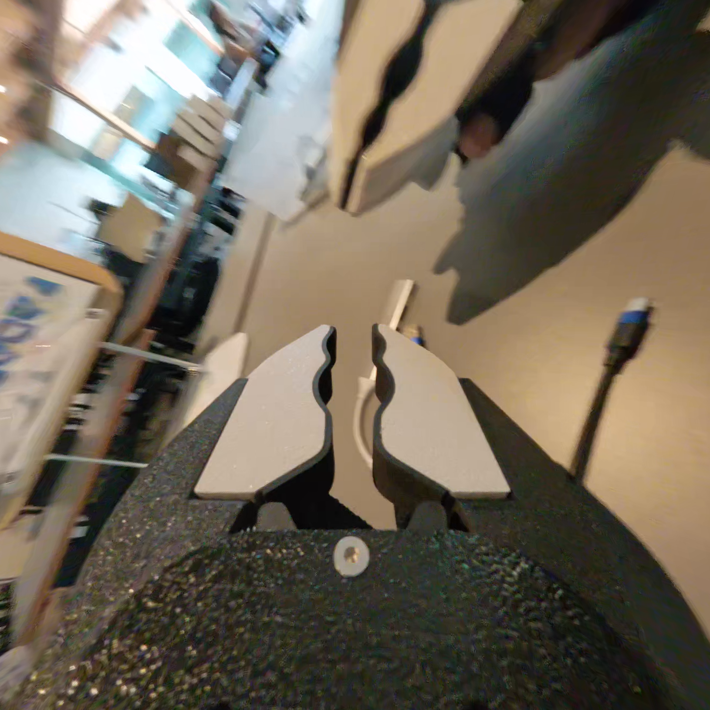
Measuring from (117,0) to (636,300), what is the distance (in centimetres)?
781.5

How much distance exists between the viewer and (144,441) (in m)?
3.08

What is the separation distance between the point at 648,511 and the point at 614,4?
0.737ft

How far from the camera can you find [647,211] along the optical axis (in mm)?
145

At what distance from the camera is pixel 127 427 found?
139.8cm

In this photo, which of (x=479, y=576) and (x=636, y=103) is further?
(x=636, y=103)

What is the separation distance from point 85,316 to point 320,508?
378 millimetres

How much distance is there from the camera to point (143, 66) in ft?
16.04

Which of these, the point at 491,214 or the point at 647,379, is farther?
the point at 491,214

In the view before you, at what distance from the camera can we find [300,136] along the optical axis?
348 millimetres

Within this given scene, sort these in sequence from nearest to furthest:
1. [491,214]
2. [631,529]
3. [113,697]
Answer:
[113,697] < [631,529] < [491,214]

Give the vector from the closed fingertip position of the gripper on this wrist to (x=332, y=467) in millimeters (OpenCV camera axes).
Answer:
(-5, 41, -65)

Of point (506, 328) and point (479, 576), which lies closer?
point (479, 576)

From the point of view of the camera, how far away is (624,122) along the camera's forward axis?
6.59 inches

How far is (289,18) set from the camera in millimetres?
3049

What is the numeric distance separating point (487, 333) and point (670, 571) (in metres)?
0.12

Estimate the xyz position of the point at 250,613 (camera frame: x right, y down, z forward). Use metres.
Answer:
(-0.015, 0.037, 0.043)

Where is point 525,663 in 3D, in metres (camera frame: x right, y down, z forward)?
(0.022, 0.040, 0.039)

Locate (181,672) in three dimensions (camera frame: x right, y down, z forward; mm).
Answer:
(-22, 40, 38)

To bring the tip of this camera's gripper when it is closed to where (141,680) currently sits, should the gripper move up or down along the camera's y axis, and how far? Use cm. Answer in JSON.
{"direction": "down", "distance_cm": 5.2}

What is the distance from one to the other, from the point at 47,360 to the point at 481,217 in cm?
48.3

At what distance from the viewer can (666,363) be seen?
0.397 feet

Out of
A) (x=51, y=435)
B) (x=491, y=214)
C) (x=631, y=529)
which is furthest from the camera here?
(x=51, y=435)

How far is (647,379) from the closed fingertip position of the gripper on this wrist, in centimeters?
12.6

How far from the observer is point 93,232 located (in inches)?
61.65

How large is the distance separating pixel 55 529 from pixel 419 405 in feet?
6.12

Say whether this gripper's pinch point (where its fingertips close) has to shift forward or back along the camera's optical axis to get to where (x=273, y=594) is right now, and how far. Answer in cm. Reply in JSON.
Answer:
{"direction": "back", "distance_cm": 9.8}
